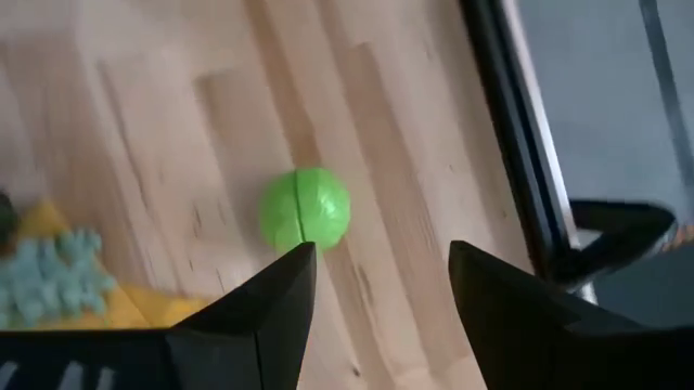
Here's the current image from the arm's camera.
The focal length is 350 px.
Operator: What's the camera's distance to the spot at (278, 334)?
Robot: 70 mm.
Operator: Is the spot at (306, 39) nearer to the camera than the spot at (307, 291), or the other way round?
Robot: The spot at (307, 291).
Operator: Camera distance of the spot at (41, 147)?
Robot: 195 mm.
Operator: Which is nearest the camera out of the spot at (540, 135) and the spot at (291, 277)?
Robot: The spot at (291, 277).
Operator: how far away is the spot at (128, 103) from the camera in this shot
Robot: 204 mm.
Operator: What's the distance between the spot at (306, 39) and the spot at (278, 334)?
Robot: 201 mm.
